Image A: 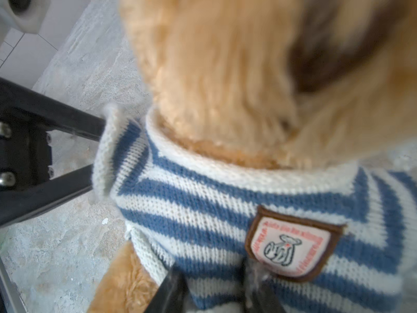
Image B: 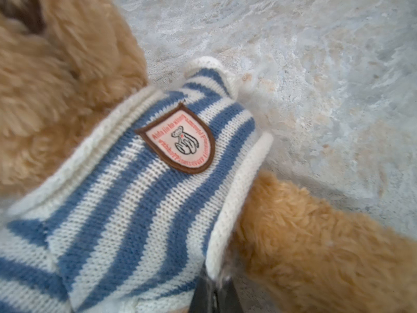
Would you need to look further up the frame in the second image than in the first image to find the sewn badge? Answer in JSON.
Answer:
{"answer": "yes"}
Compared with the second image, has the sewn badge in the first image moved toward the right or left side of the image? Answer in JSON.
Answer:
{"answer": "right"}
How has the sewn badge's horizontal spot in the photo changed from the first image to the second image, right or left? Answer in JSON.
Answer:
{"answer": "left"}
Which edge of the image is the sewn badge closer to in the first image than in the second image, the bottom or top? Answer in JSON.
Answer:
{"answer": "bottom"}
